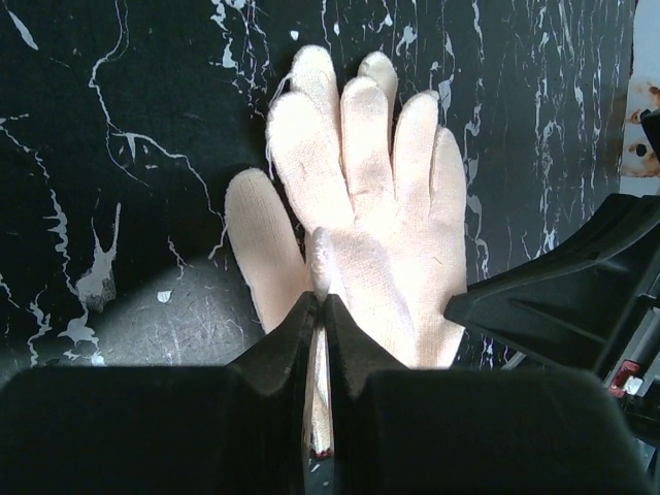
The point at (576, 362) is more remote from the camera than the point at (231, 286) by 3.7cm.
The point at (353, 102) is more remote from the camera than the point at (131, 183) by 4.9cm.
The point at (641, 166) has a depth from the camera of 58.9cm.
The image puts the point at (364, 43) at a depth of 20.8cm.
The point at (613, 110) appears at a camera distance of 49.3cm.
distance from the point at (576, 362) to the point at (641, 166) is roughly 53.5cm
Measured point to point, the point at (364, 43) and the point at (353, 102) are 4.0cm apart.
